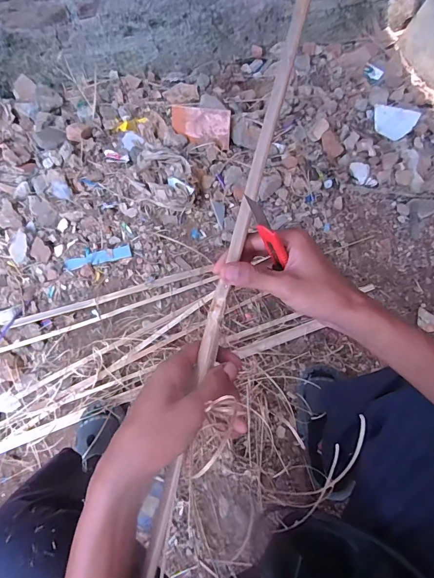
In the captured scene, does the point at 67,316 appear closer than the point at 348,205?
Yes

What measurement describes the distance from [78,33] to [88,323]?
3.242ft

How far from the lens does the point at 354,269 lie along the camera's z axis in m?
1.09

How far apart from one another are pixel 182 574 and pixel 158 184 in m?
0.98

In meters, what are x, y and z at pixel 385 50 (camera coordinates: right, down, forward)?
(0.671, -0.946, 1.452)

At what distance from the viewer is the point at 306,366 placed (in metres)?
0.96

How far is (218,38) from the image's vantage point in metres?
1.36

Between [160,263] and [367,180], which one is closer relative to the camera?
[160,263]

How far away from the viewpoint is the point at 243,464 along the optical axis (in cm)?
85.4

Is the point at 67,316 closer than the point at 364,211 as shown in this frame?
Yes

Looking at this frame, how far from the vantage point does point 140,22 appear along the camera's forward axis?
1253 mm

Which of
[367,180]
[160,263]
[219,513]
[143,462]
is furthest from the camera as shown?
[367,180]

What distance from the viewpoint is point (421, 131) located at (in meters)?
1.29

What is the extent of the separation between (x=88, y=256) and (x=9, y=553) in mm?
835

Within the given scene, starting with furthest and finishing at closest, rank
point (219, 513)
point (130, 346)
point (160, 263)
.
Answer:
point (160, 263) > point (130, 346) > point (219, 513)

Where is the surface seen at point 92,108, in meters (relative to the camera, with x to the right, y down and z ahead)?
(-0.439, -0.635, 1.288)

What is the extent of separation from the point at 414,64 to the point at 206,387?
64.96 inches

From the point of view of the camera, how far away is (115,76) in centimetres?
135.0

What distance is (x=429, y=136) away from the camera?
1283mm

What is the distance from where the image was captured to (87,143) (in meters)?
1.21

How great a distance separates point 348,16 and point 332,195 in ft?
2.57

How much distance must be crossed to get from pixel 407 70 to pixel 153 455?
1.69m

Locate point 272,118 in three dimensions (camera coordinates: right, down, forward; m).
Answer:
(0.054, -0.168, 0.359)
